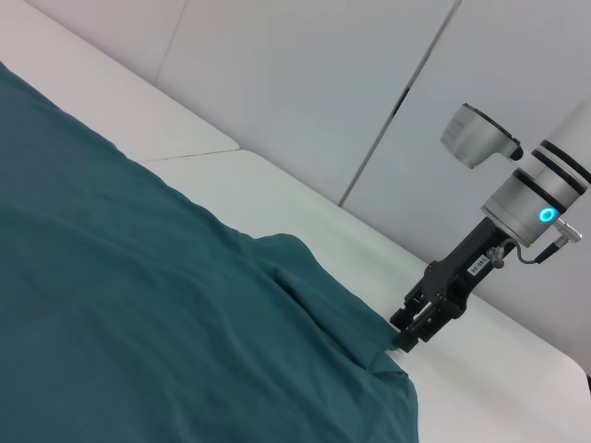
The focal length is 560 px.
Operator: distance camera the spot at x=262, y=72
I need it in centimeters. A rough figure will do. Number only.
Robot: 87
Operator: Quick one: depth of the spot at x=470, y=64? I need it in centimeters. A rough figure will do. Number only.
Robot: 75
Operator: What's the 3D distance the spot at x=271, y=386 to the spot at x=536, y=324? I need it in centimeters. A rough figure will do. Number only.
Robot: 53
Operator: From where the camera stands, is the spot at x=376, y=286 or the spot at x=536, y=324 closer?
Robot: spot at x=376, y=286
Operator: What's the z-distance of the spot at x=476, y=77 from the camera? I need it in centimeters. A rough figure will do. Number only.
Robot: 75
Operator: Depth of the spot at x=469, y=17 from the viewer? I need it in centimeters. A rough figure will do. Number only.
Robot: 74
Operator: What's the as-the-crow-flies distance from the spot at x=376, y=286 to the spot at x=469, y=17? I need it in centimeters. A rough figure will do. Number only.
Robot: 38
